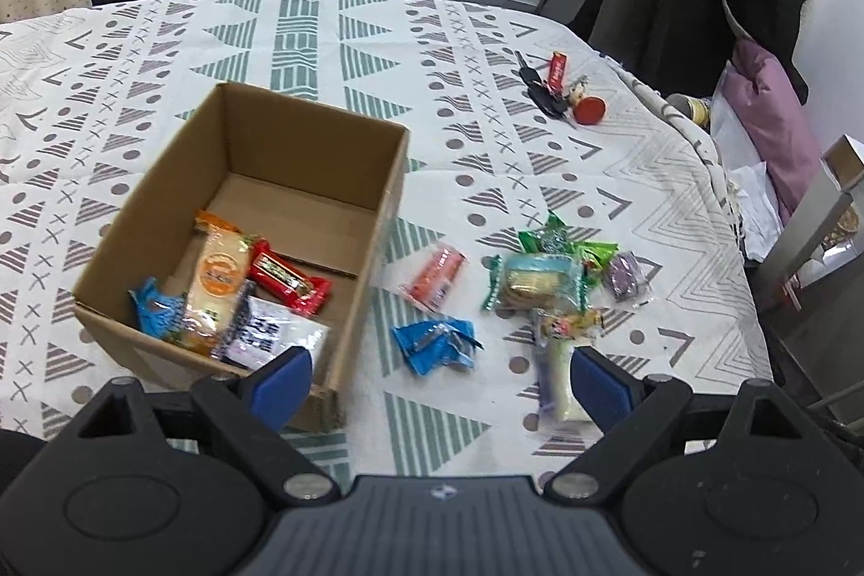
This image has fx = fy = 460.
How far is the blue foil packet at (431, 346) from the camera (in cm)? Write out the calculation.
Real size: about 5.5 cm
Edge pixels: (400, 351), (476, 340)
Size in the image = sqrt((476 - 400)^2 + (351 - 340)^2) = 77 px
Distance = focal length * real size / size in the image = 460 * 5.5 / 77 = 32.9 cm
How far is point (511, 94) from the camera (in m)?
0.542
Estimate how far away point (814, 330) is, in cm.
68.6
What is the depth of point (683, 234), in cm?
46.2
